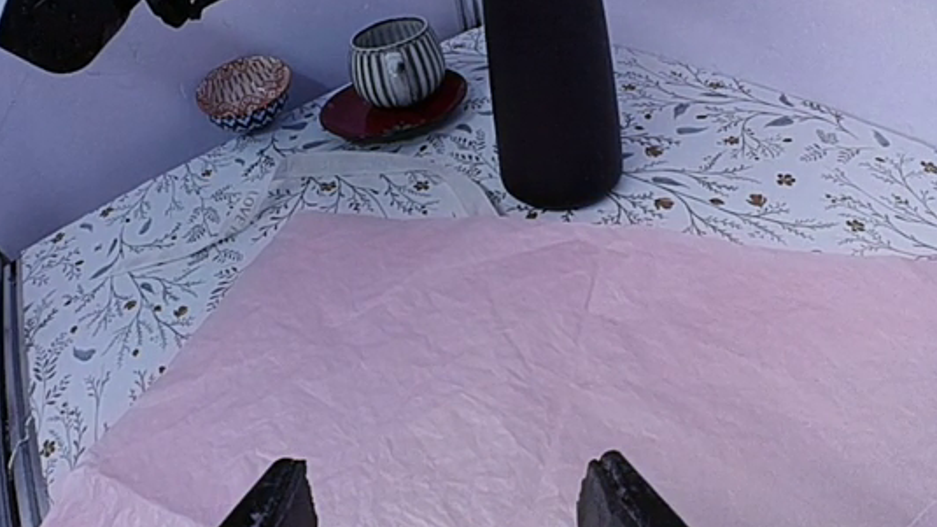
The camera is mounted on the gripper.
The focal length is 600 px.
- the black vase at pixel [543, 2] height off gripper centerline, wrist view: up: 34 mm
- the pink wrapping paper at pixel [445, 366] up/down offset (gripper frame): down: 158 mm
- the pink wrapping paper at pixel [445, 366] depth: 340 mm
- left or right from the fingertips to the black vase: right
